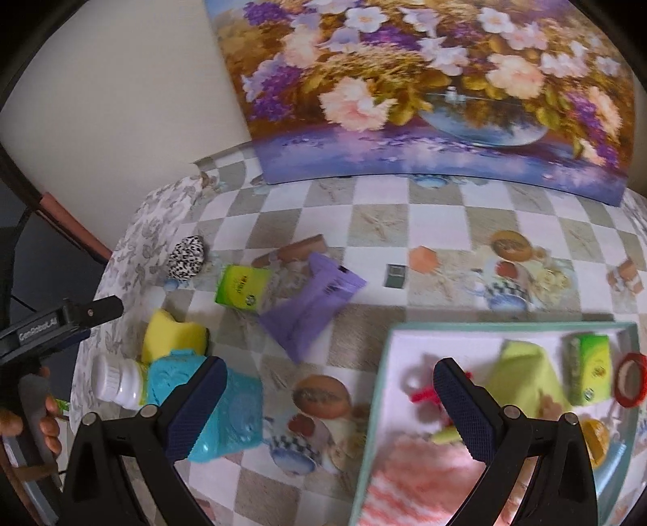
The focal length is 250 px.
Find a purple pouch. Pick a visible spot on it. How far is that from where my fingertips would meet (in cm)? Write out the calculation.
Where the fingertips would meet: pixel (329, 353), depth ≈ 12.9 cm
Purple pouch: pixel (295, 322), depth ≈ 21.2 cm
Forward = object depth − fingertip depth = 21.2 − 12.9 = 8.3 cm
Right of the fingertips ≈ -2.9 cm
Down from the fingertips ≈ -0.4 cm
Total distance = √(forward² + right² + down²) = √(8.3² + (-2.9)² + (-0.4)²) = 8.8 cm
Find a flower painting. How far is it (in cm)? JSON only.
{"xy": [347, 84], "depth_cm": 21.7}
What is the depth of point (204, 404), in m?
0.081
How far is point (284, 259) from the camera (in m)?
0.282
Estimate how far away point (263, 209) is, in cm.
33.5
